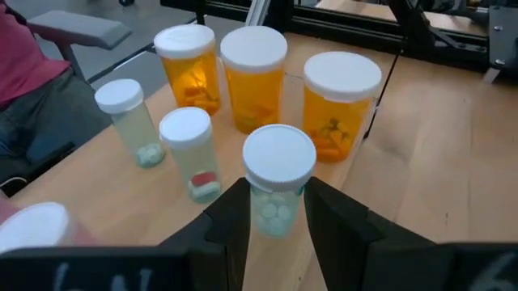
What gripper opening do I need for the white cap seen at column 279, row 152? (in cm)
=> roughly 2.6 centimetres
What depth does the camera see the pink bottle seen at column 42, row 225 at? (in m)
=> roughly 0.097 metres
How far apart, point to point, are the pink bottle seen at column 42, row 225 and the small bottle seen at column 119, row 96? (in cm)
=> roughly 8.3 centimetres
